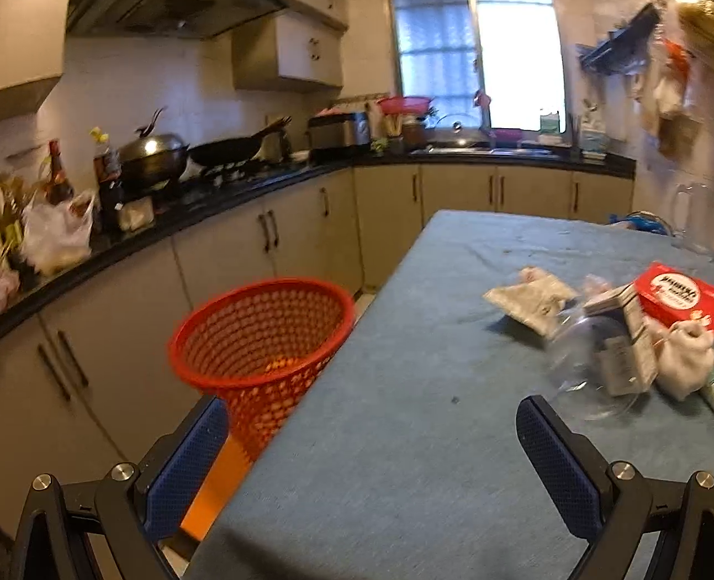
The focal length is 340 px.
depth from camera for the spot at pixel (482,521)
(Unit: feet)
0.5 ft

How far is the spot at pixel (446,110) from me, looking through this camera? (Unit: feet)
6.5 ft

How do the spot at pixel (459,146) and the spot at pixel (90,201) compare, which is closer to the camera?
the spot at pixel (90,201)

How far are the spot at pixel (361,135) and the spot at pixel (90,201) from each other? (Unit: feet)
4.6 ft

